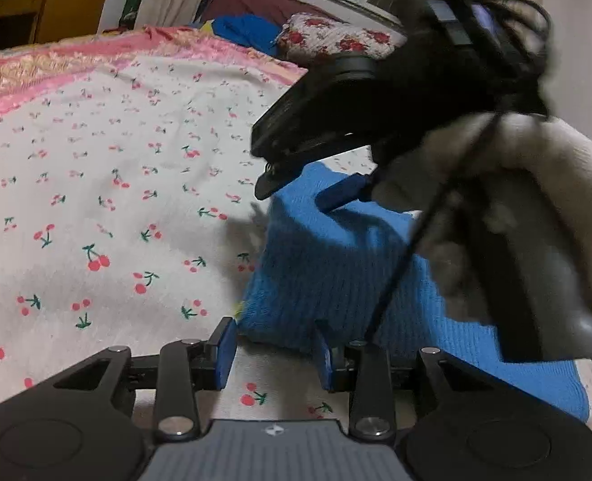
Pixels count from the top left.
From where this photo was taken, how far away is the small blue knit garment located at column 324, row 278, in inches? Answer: 7.7 inches
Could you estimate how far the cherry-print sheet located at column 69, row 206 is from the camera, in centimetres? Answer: 16.9 centimetres
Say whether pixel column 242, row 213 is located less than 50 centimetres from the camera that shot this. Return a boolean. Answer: true
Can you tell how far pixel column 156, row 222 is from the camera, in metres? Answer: 0.197 metres
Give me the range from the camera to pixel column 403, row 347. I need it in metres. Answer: 0.176 metres
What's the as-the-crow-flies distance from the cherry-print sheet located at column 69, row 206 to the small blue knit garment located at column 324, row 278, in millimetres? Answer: 161 millimetres
